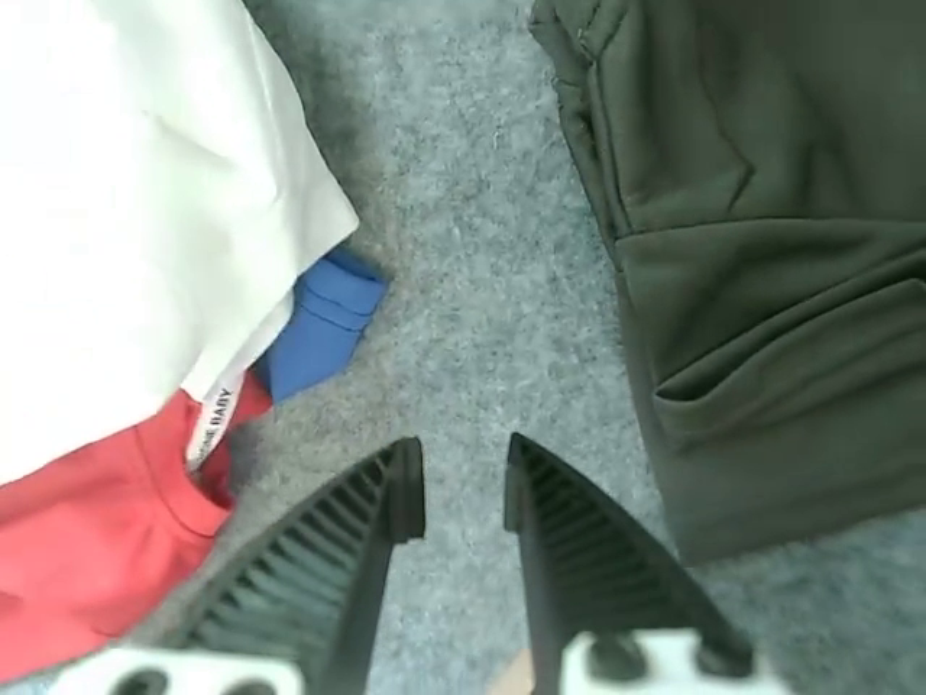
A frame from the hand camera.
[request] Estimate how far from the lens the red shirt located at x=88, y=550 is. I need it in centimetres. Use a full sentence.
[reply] The red shirt located at x=88, y=550 has a depth from the camera of 20.9 cm.
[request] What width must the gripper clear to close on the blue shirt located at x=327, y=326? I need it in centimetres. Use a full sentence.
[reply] The true width of the blue shirt located at x=327, y=326 is 2.2 cm.
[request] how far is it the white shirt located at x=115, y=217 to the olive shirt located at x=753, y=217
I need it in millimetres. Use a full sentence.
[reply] In the real scene, the white shirt located at x=115, y=217 and the olive shirt located at x=753, y=217 are separated by 174 mm, point to point.
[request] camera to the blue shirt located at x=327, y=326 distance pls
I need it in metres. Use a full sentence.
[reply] In camera coordinates, the blue shirt located at x=327, y=326 has a depth of 0.207 m.
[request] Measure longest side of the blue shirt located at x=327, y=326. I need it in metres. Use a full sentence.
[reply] At full length, the blue shirt located at x=327, y=326 measures close to 0.055 m.
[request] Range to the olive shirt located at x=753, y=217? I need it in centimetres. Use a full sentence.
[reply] The olive shirt located at x=753, y=217 appears at a camera distance of 19.8 cm.
